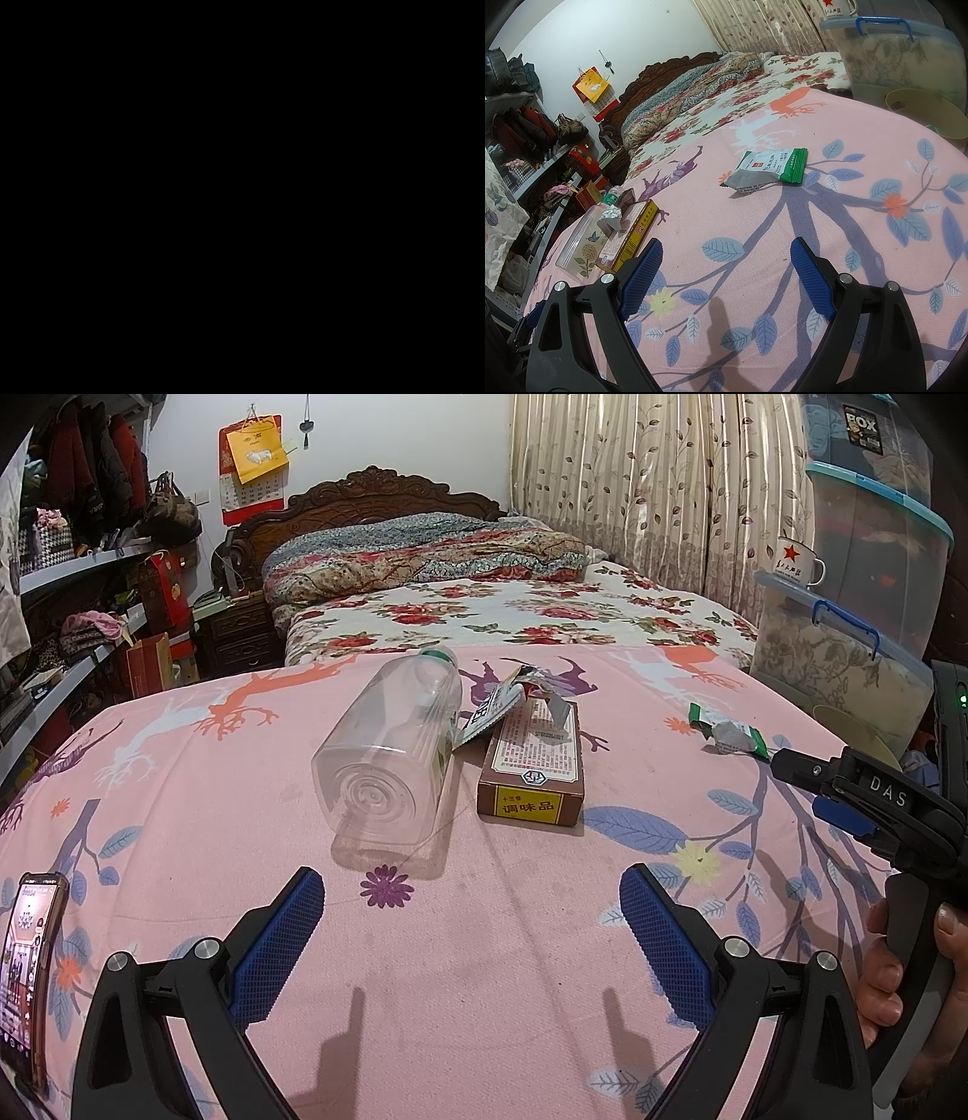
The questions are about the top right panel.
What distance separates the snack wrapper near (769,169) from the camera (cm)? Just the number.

20.6

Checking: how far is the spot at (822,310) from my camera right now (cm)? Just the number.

6.1

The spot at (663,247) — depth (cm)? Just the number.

20.7

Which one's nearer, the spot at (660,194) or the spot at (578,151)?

spot at (660,194)

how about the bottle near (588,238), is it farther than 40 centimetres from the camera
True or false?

false

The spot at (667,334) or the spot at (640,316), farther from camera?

spot at (640,316)

